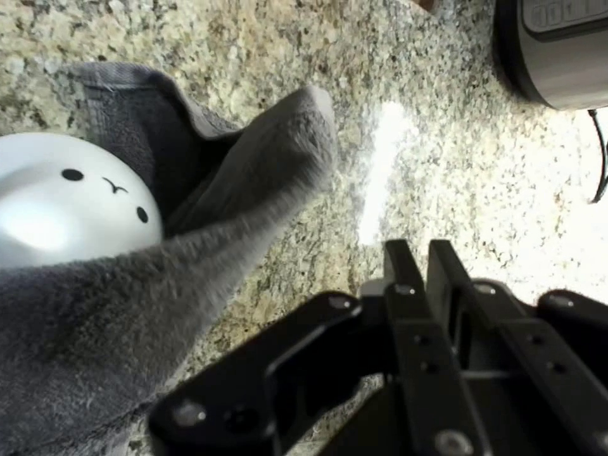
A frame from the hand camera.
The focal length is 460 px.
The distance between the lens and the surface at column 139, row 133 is 332 millimeters.
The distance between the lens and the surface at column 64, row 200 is 216 millimeters.
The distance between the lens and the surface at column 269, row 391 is 93 millimeters.
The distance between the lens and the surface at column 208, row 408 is 87 millimeters.
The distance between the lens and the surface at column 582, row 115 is 688 millimeters.
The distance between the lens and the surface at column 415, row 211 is 519 millimeters.
